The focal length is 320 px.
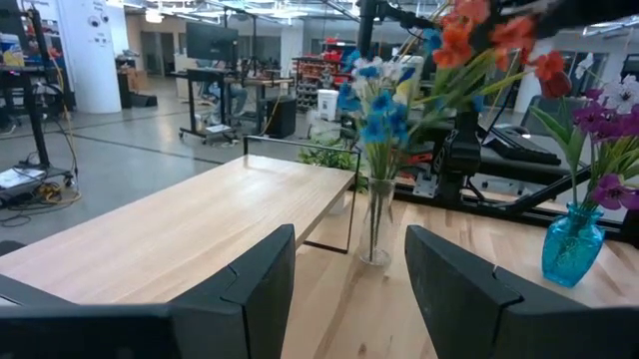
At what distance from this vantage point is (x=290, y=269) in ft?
0.306

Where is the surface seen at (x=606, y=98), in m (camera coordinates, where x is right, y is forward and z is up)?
(0.361, 0.406, 0.107)

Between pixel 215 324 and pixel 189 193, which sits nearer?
pixel 215 324

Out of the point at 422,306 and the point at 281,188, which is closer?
the point at 422,306

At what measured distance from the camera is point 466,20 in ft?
1.160

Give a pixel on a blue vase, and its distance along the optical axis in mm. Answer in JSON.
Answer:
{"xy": [574, 245], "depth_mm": 494}

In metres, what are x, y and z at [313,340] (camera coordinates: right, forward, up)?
(-0.011, 0.375, -0.184)

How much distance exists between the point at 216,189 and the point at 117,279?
0.566 feet

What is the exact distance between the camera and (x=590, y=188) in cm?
46.7

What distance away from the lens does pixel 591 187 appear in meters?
0.461

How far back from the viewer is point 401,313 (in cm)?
42.2

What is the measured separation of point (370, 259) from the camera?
20.60 inches

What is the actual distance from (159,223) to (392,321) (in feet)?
0.980

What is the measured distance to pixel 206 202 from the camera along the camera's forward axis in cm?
36.4

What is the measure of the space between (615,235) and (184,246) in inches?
33.39

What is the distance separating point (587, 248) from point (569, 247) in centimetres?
2.2

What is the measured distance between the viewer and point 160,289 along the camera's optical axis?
0.232 metres

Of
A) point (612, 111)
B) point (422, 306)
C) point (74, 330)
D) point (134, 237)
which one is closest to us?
point (74, 330)
